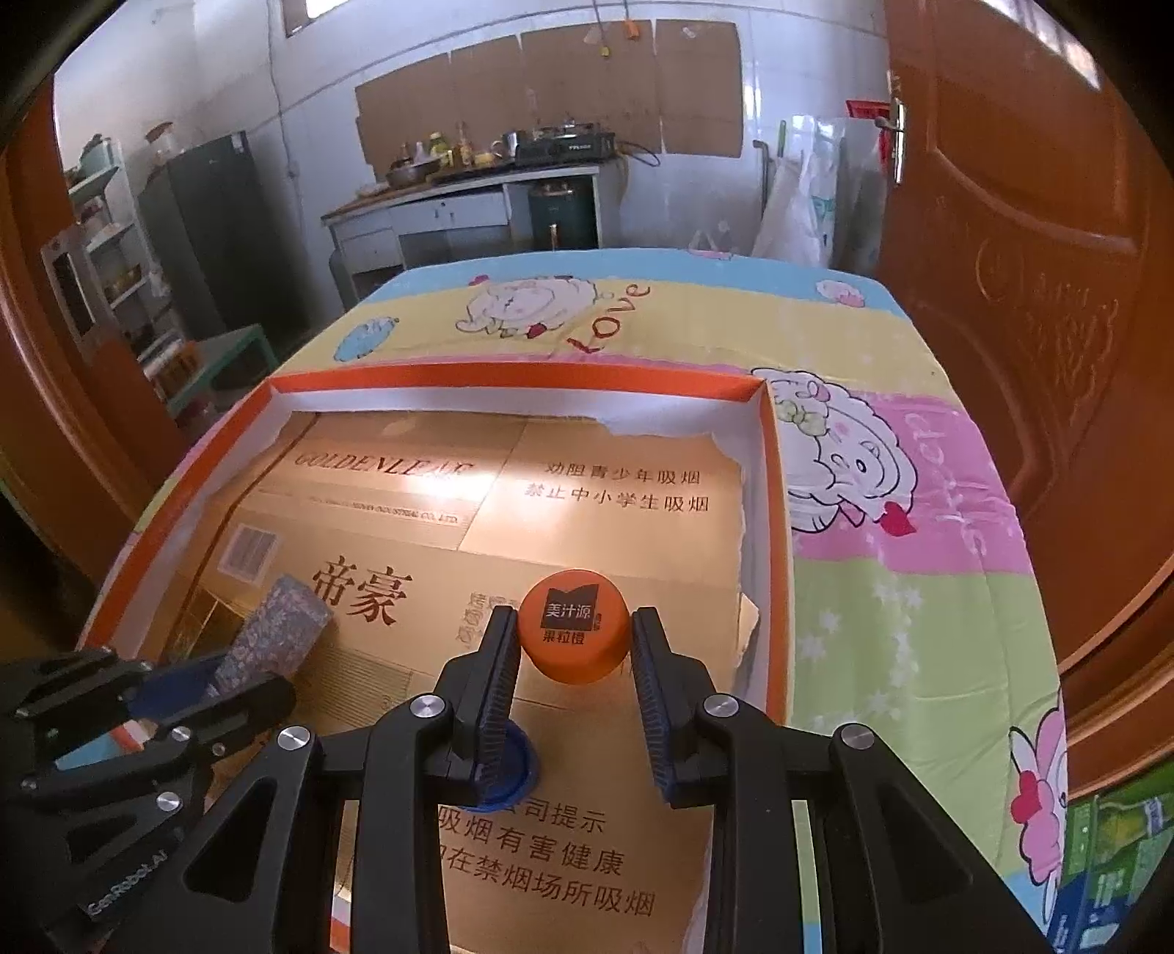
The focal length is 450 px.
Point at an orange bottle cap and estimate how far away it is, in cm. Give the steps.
Position in the image: (574, 637)
Endpoints: (574, 569), (574, 685)
Size in the image = 685 - 569 = 116 px
True size: about 3.1 cm
Depth = focal length * true size / size in the image = 450 * 3.1 / 116 = 12.0 cm
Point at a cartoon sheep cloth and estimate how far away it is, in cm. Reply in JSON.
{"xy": [918, 514], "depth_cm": 16.1}
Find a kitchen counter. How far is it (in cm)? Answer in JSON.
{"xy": [470, 199], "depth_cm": 133.0}
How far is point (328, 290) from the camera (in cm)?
228.3
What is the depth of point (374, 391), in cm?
23.2
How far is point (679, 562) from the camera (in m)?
0.156
